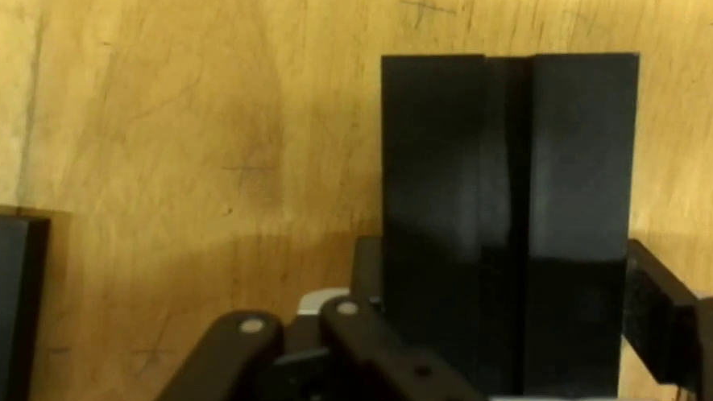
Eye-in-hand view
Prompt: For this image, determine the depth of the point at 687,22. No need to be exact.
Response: That's 18 cm.

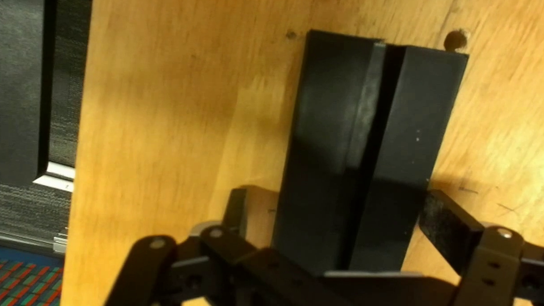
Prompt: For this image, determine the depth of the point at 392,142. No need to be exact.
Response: That's 14 cm.

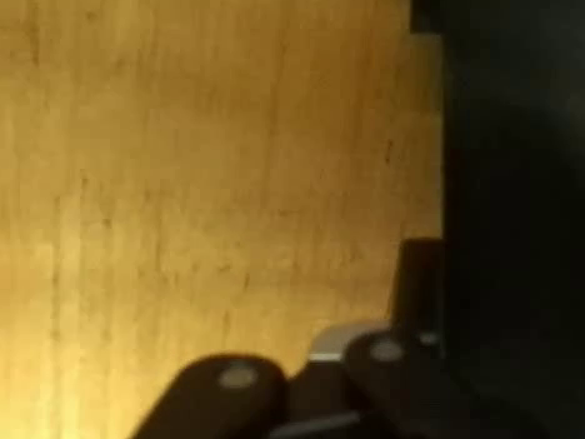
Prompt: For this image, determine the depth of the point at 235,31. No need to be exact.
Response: That's 19 cm.

